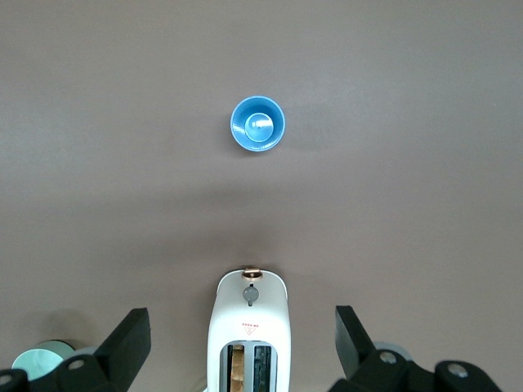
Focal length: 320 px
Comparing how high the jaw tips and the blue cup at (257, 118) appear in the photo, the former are lower.
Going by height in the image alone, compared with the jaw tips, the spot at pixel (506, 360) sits lower.
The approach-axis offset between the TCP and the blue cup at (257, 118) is 16.6 in.
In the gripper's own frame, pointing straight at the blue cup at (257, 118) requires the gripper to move up.
